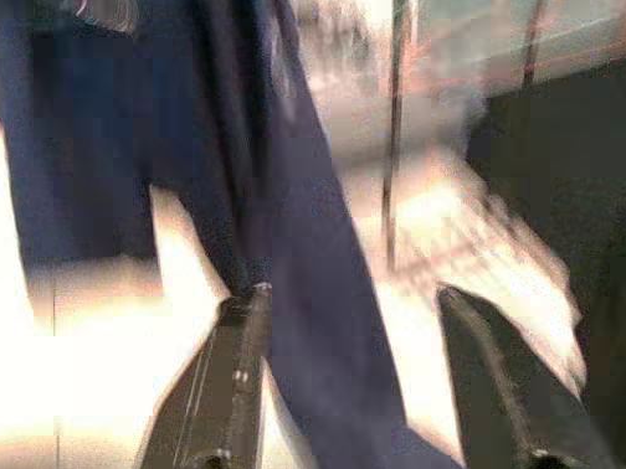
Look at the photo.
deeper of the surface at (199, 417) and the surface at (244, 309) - the surface at (244, 309)
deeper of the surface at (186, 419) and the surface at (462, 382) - the surface at (462, 382)
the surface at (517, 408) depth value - 7.3 cm
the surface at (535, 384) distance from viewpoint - 7.8 cm
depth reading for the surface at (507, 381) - 7.8 cm
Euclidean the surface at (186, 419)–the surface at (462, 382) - 5.0 cm
